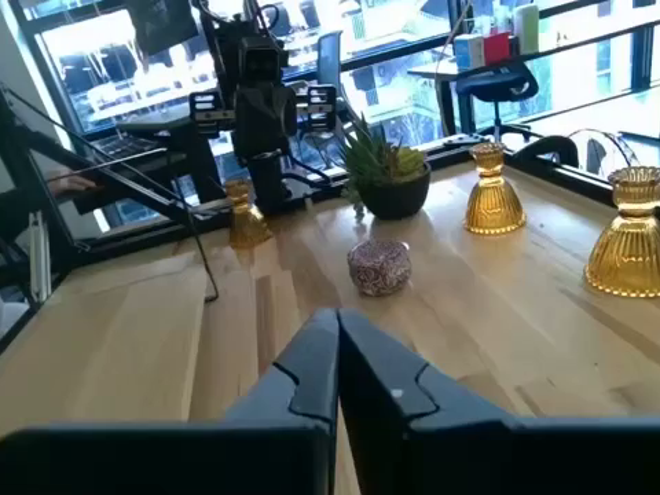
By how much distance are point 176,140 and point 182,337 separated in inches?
36.87

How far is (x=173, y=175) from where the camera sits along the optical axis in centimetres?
115.8

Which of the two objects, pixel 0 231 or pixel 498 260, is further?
pixel 0 231

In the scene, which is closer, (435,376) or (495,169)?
(435,376)

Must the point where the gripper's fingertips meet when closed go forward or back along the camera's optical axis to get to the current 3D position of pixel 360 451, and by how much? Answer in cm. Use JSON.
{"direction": "back", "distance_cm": 2.8}

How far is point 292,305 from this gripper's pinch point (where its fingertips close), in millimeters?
363

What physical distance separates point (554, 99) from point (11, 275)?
3.987m

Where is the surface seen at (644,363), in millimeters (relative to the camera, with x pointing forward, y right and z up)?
(306, 207, -77)

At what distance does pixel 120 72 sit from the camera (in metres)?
3.165

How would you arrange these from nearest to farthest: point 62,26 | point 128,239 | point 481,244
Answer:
1. point 481,244
2. point 128,239
3. point 62,26

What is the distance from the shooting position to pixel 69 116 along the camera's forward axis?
3196 mm

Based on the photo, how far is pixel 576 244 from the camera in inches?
18.07

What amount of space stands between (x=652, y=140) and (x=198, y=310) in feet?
11.798

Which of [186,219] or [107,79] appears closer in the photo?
[186,219]

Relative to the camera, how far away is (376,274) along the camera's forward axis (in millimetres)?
435

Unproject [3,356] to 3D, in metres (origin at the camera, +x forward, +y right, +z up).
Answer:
(0.500, -0.390, -0.131)

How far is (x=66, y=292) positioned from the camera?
63.7 centimetres

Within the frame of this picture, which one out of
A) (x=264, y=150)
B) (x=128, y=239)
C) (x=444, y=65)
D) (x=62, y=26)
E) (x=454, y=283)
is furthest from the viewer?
(x=62, y=26)

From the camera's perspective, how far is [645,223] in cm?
36.6

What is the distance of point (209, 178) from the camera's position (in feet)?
3.971

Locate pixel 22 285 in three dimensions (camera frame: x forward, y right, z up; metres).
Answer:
(0.675, -0.492, -0.061)

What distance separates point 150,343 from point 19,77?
11.476 ft

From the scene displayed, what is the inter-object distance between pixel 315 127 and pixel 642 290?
0.392 metres

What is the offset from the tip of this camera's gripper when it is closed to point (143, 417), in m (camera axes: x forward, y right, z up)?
(0.179, -0.128, -0.095)

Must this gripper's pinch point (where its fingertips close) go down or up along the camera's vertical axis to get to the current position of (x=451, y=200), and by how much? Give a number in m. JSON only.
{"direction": "up", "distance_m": 0.085}

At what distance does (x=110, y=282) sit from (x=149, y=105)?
303.3 centimetres

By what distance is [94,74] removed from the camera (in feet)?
10.315
